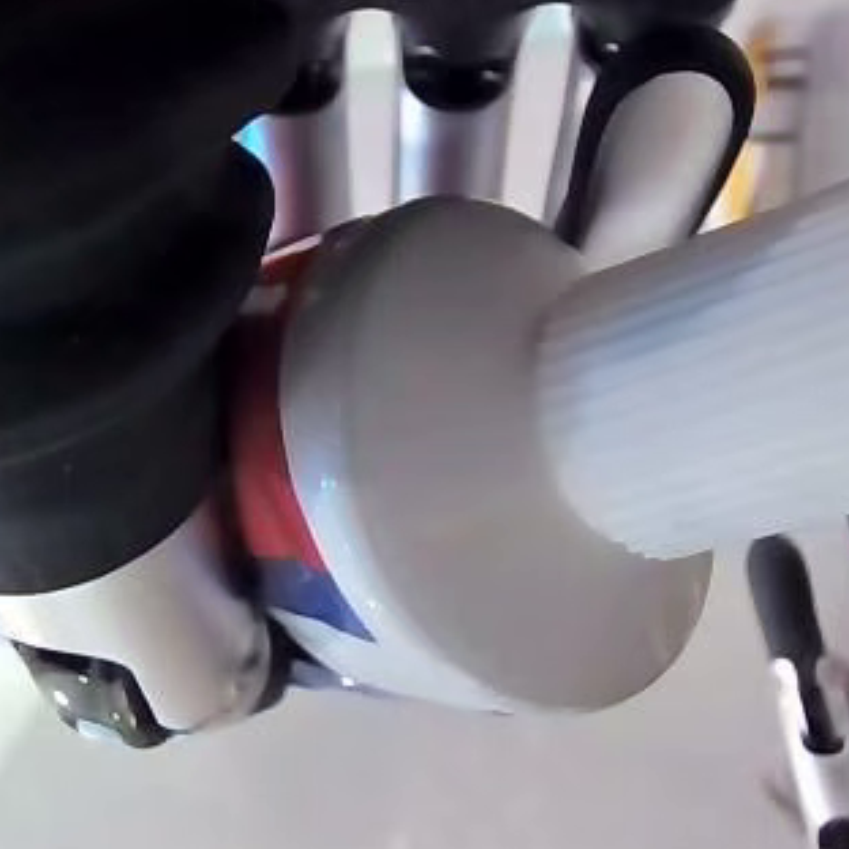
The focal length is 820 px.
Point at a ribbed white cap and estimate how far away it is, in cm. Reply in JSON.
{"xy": [782, 357], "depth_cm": 6.5}
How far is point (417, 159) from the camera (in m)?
0.119
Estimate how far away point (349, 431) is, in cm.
7.3
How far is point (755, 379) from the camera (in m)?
0.067
